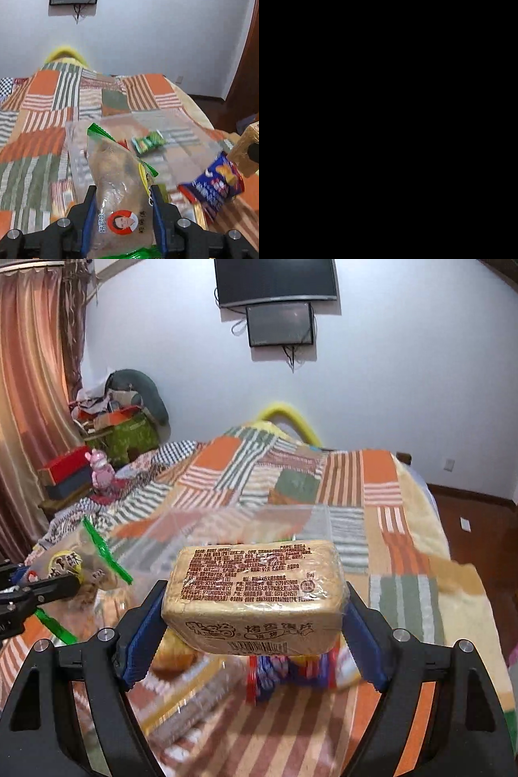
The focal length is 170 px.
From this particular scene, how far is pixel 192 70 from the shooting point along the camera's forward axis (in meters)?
1.91

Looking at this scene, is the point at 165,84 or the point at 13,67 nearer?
the point at 165,84

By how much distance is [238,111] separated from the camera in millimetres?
1987

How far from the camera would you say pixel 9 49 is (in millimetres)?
1165

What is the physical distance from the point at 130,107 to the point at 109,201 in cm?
57.1

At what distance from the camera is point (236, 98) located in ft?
6.59

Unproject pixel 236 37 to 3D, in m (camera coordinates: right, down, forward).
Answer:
(1.406, -1.258, 1.725)

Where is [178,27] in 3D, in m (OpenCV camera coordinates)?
(0.507, -1.078, 1.522)

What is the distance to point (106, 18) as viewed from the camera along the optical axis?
131.3 centimetres

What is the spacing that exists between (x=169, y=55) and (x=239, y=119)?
1.23 metres

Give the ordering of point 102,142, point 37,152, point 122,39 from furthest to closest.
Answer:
point 122,39, point 37,152, point 102,142

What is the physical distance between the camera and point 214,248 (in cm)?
5.9

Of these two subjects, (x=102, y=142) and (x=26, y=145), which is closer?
(x=102, y=142)

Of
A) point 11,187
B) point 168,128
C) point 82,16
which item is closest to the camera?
point 11,187

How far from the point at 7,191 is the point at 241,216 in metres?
0.43

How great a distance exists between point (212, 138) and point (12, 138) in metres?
0.58

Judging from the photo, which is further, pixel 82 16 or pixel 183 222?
pixel 82 16

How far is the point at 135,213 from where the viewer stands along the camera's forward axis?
10.1cm

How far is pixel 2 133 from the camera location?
1.413 ft

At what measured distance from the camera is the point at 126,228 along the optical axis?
0.313 feet

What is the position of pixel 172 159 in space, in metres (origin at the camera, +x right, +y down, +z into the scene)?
(0.091, 0.061, 0.354)

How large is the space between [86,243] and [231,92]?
257.2cm

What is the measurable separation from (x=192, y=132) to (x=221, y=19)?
196.4cm
